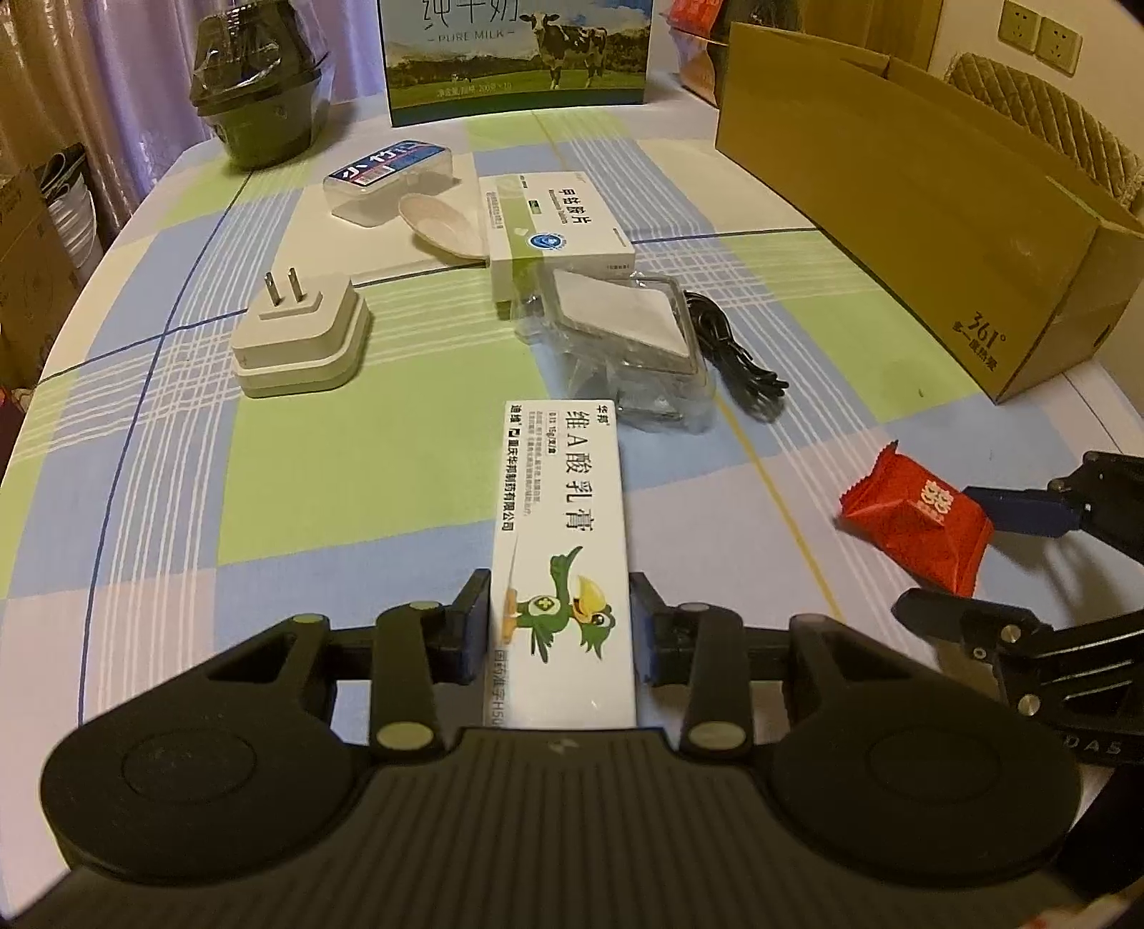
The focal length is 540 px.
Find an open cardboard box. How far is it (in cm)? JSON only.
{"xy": [929, 214], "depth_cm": 23.8}
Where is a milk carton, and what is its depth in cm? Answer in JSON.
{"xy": [515, 51], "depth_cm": 41.9}
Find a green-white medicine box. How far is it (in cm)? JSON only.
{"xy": [550, 229], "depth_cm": 26.0}
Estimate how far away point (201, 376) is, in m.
0.240
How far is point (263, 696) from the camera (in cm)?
6.1
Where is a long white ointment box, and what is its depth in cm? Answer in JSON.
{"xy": [564, 515], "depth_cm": 15.7}
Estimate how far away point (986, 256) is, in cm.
21.0
